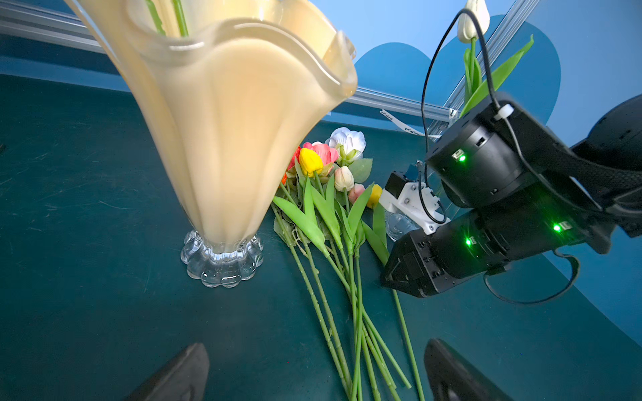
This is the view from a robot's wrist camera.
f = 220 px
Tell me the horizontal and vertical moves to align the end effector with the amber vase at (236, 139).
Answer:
4.2 centimeters left and 6.7 centimeters up.
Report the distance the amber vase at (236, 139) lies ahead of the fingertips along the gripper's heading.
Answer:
About 5.8 centimeters.
